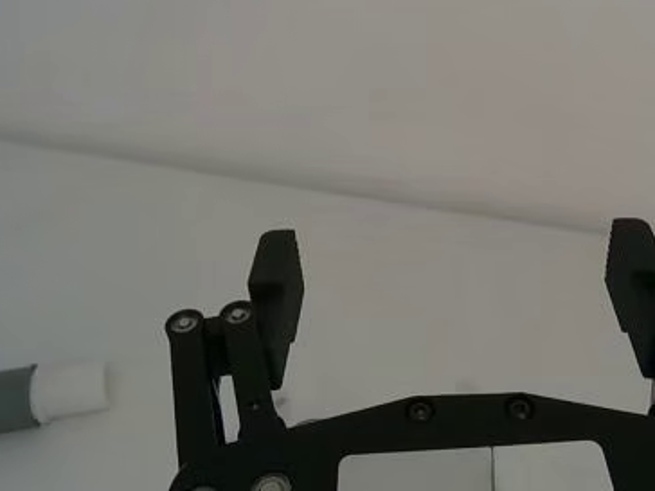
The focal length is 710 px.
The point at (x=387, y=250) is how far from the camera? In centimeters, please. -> That's 38.9 cm.
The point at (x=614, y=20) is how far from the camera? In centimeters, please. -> That's 33.5 cm.
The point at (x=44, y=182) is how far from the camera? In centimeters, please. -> That's 44.7 cm.
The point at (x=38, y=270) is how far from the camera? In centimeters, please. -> That's 38.7 cm.
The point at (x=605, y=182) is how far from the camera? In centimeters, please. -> That's 39.3 cm.
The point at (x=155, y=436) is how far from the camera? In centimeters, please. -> That's 30.7 cm.
